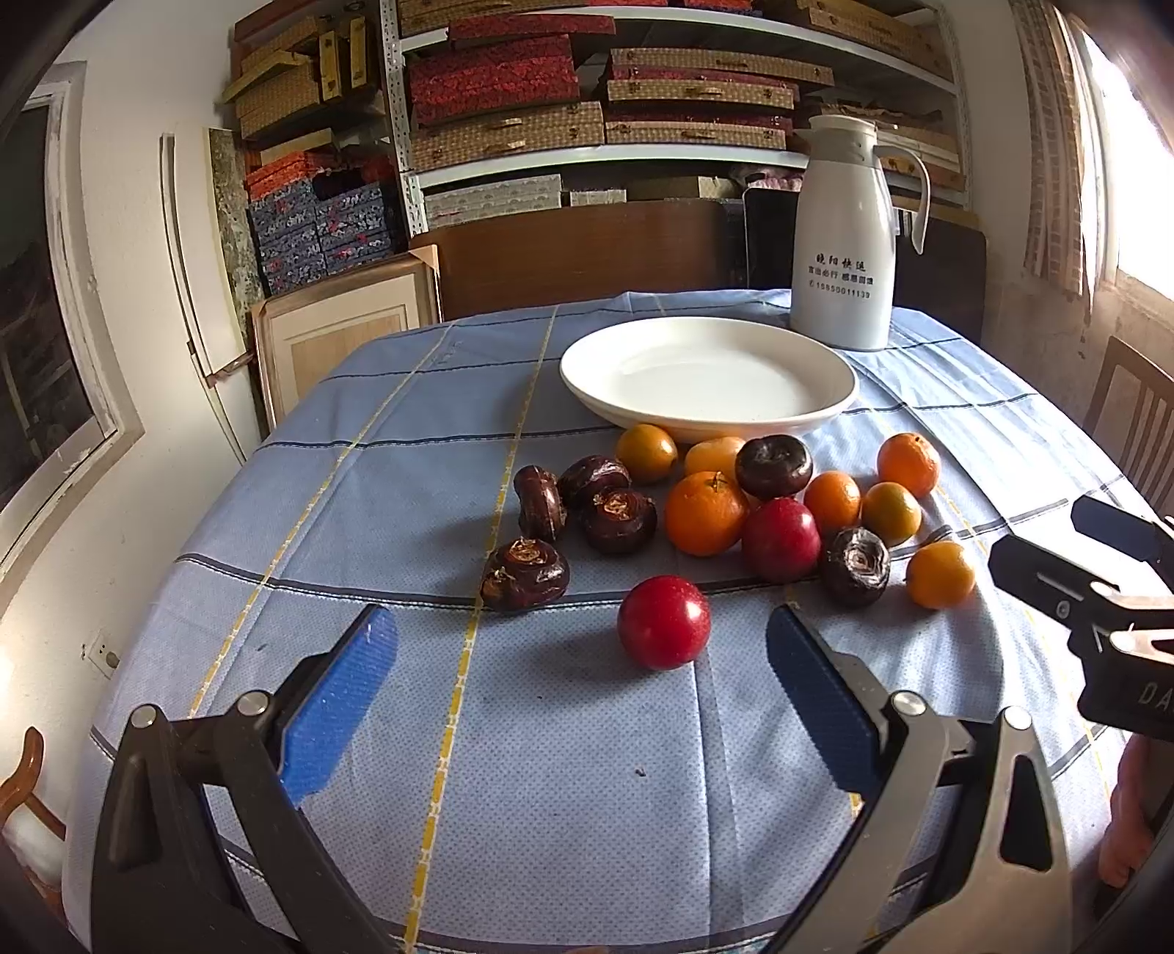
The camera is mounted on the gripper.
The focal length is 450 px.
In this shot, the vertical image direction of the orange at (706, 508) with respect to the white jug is down.
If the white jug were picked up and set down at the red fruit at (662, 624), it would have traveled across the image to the left.
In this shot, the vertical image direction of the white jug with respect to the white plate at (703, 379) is up.
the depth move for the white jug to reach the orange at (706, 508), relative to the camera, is closer
